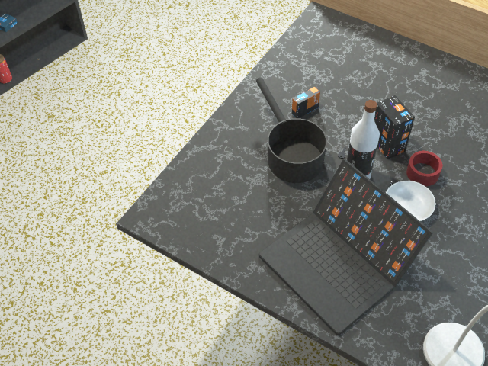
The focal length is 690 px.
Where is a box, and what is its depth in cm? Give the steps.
Position in the image: (306, 102)
Opposite edges: (292, 110), (319, 95)
Apparent size = √((319 − 292)² + (110 − 95)²) = 31 px
True size ≈ 9.7 cm
Depth = focal length × true size / apparent size = 690 × 9.7 / 31 = 215.9 cm
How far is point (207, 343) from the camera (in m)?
2.680
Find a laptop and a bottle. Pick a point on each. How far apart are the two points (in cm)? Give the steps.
Laptop: pixel (348, 249), depth ≈ 185.7 cm
Bottle: pixel (364, 141), depth ≈ 184.8 cm
Offset in the image plane ≈ 29.4 cm
Depth offset = 185.7 − 184.8 = 0.9 cm
Straight-line distance = √(offset in the image plane² + depth offset²) = √(29.4² + 0.9²) = 29.4 cm
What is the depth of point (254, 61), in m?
3.609
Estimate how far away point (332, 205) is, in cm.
188.3
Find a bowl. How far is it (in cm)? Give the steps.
Position in the image: (413, 198)
Opposite edges: (397, 182), (432, 212)
Apparent size = √((432 − 397)² + (212 − 182)²) = 46 px
True size ≈ 12.9 cm
Depth = focal length × true size / apparent size = 690 × 12.9 / 46 = 193.5 cm
